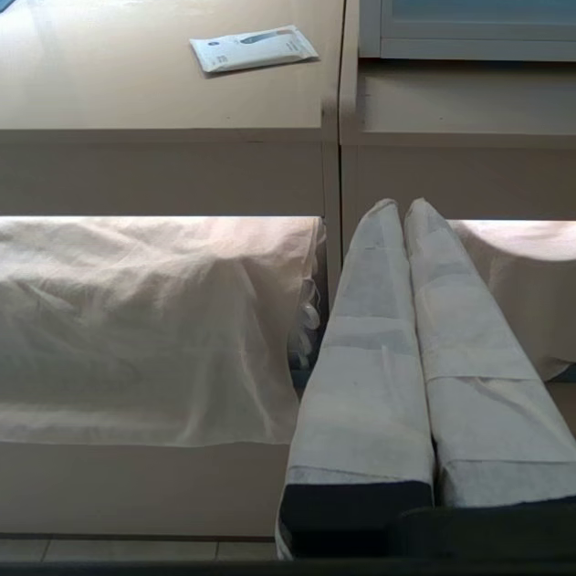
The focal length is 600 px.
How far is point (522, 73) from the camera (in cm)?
60.0
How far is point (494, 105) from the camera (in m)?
0.555
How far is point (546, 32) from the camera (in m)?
0.580
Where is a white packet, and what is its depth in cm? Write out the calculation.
Pixel: (267, 47)
Edges: (197, 57), (309, 41)
Size in pixels = sqrt((309 - 197)^2 + (57 - 41)^2) = 113 px
Physical size: about 12.1 cm
Depth = focal length * physical size / size in pixels = 600 * 12.1 / 113 = 64.2 cm
